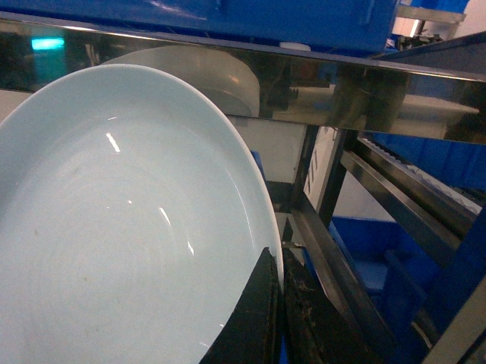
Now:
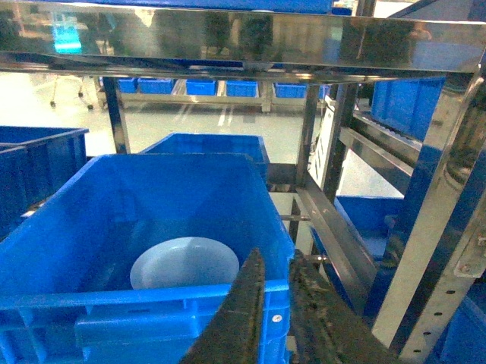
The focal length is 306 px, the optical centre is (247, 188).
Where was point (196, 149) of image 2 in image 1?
hidden
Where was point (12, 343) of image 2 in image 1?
out of view
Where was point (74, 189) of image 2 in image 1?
hidden
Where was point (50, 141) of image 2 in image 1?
hidden
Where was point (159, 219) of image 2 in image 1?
hidden
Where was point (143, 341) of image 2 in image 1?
out of view
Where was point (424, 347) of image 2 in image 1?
out of view
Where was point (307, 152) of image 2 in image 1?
[305, 172]
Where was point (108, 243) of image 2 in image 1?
hidden
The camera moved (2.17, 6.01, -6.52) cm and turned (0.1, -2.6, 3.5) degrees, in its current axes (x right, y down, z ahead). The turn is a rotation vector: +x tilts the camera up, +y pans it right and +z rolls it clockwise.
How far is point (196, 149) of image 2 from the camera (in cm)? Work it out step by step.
In image 1: hidden, so can't triangulate
Depth ≈ 116.5 cm
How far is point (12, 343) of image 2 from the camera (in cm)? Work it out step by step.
In image 1: out of view, so can't triangulate
Depth ≈ 27.0 cm
